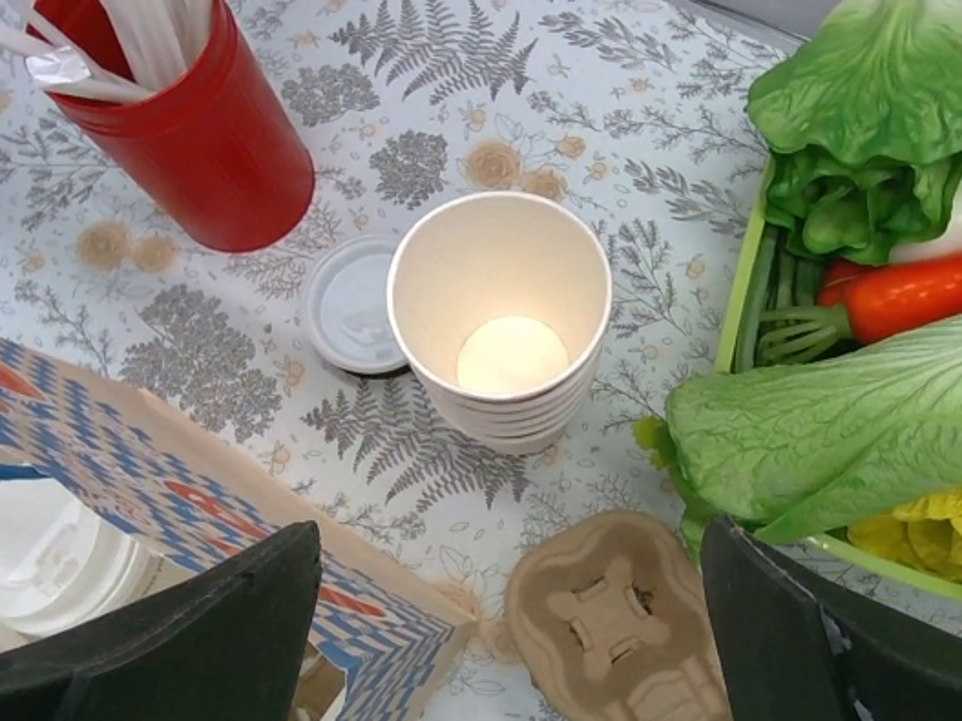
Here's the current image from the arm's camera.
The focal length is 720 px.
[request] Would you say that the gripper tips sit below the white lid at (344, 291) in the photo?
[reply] Yes.
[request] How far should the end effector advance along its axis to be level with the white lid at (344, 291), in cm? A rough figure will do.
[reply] 30 cm.
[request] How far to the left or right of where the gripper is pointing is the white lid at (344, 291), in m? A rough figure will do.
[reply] 0.11 m left.
